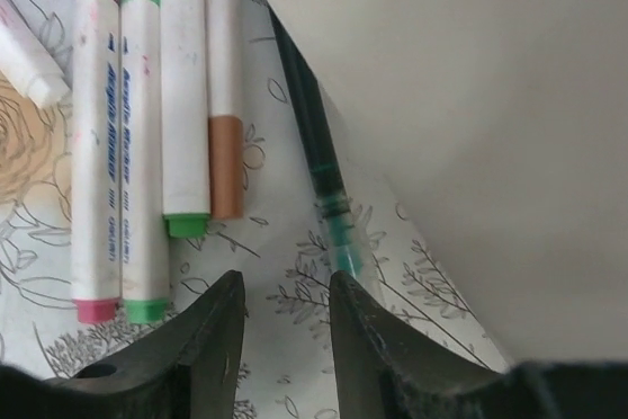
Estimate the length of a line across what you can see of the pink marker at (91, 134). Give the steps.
Actual size ≈ 1.2 cm
Edge pixels: (73, 134), (117, 134)
Size in pixels = 117 - 73 = 44 px
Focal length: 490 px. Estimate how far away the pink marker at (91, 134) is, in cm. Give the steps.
Distance from the camera = focal length * actual size / size in pixels = 490 * 1.2 / 44 = 13.4 cm
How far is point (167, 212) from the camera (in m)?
0.14
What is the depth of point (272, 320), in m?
0.15
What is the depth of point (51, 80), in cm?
13.5
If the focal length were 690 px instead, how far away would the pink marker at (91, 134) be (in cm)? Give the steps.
Distance from the camera = focal length * actual size / size in pixels = 690 * 1.2 / 44 = 18.8 cm
